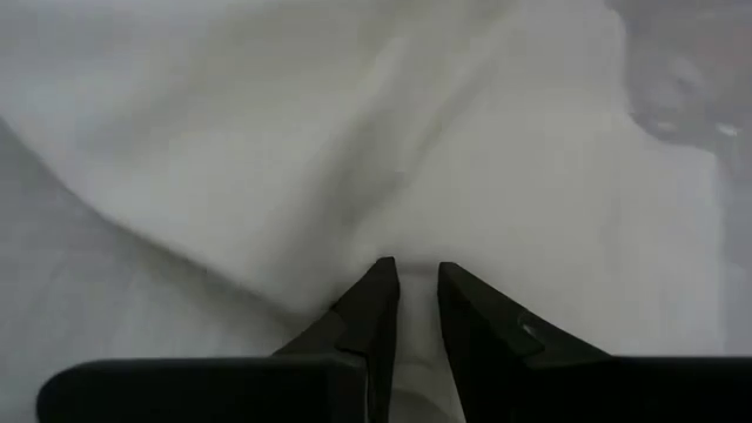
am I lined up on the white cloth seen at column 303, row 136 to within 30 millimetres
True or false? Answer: False
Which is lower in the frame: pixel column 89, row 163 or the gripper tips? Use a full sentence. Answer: In the frame, the gripper tips appear lower than pixel column 89, row 163.
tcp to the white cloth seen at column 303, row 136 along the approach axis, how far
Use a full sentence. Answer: Along the tool axis, the white cloth seen at column 303, row 136 sits beyond the tool tip by 0.6 inches.
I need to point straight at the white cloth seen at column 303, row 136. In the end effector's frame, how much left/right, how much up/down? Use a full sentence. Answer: To line the gripper up with the white cloth seen at column 303, row 136 in its own frame, it should move 1.3 inches to the left and 1.5 inches up.
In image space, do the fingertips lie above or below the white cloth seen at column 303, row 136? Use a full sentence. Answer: The fingertips appear below the white cloth seen at column 303, row 136 in the image.
